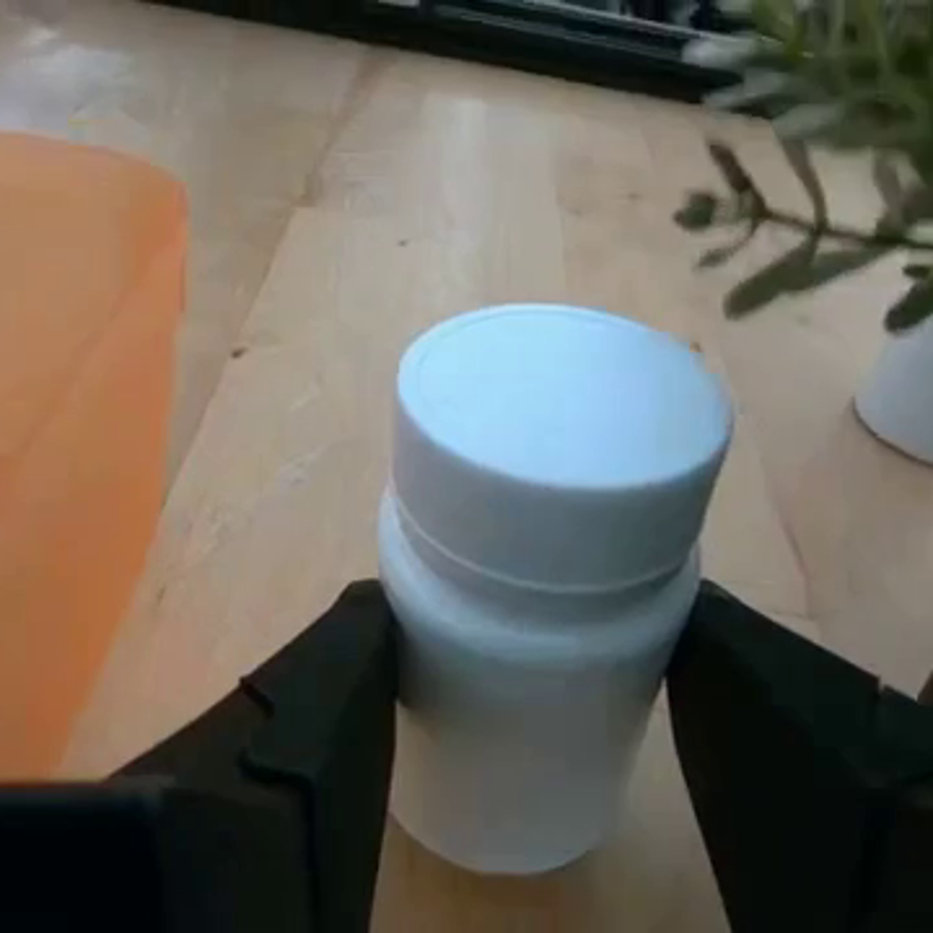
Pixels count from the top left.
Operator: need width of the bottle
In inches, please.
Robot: Approximately 1.4 inches.
